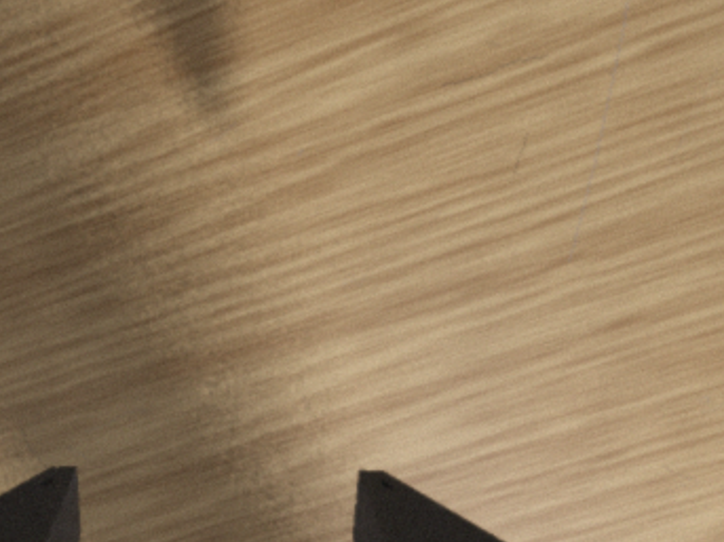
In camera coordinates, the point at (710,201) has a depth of 7.7 inches.
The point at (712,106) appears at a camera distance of 7.4 inches.
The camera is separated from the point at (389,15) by 6.6 inches.
